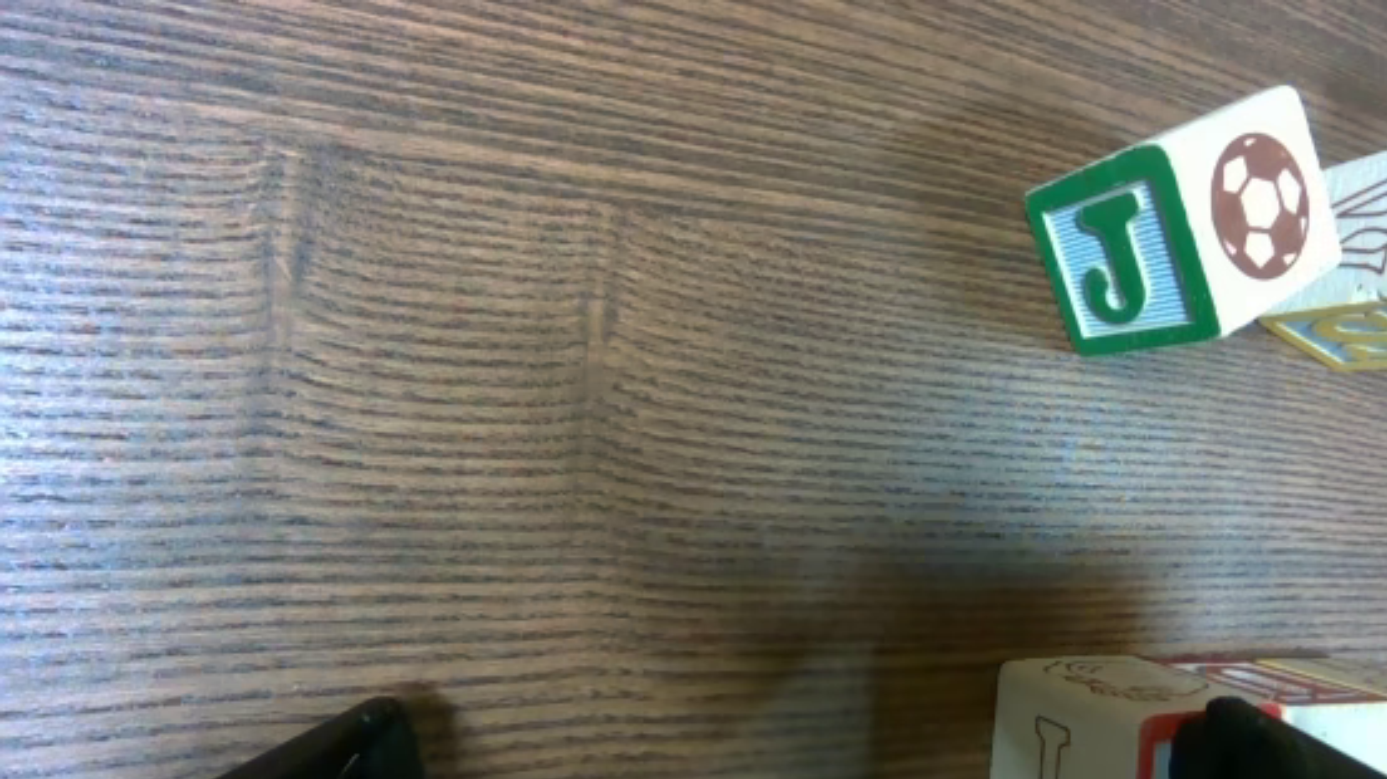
To grasp the pale figure cube at pixel <1187, 227>, what opening width is needed?
1.1 inches.
Tell me how far into the scene the pale figure cube at pixel <1187, 227> sits, measured from the camera.
4.4 inches.
